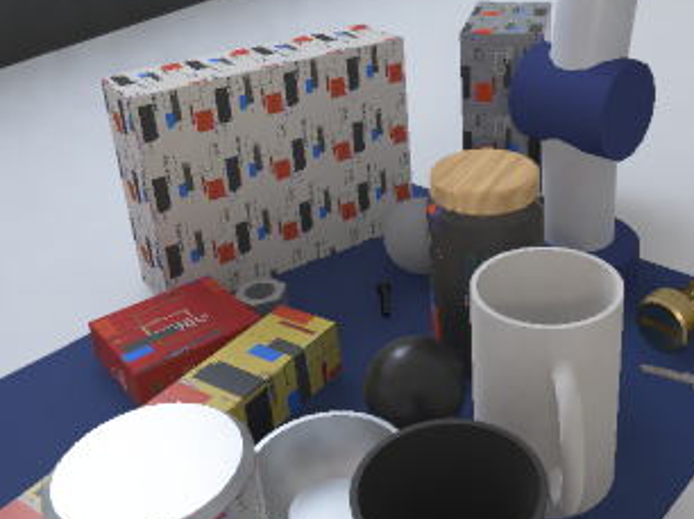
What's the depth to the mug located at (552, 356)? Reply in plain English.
The z-distance from the camera to the mug located at (552, 356) is 0.381m.
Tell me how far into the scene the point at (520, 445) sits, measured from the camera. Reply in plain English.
Measured from the camera, the point at (520, 445) is 0.349m away.
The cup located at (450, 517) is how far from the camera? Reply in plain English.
The distance between the lens and the cup located at (450, 517) is 0.383m.
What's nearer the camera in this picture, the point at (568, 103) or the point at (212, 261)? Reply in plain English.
For the point at (568, 103) versus the point at (212, 261), closer to the camera is the point at (568, 103).
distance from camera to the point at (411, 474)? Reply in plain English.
In this image, the depth of the point at (411, 474) is roughly 0.371m.
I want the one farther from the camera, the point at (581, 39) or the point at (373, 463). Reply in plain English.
Ranking the point at (581, 39) and the point at (373, 463) by depth, the farther comes out as the point at (581, 39).
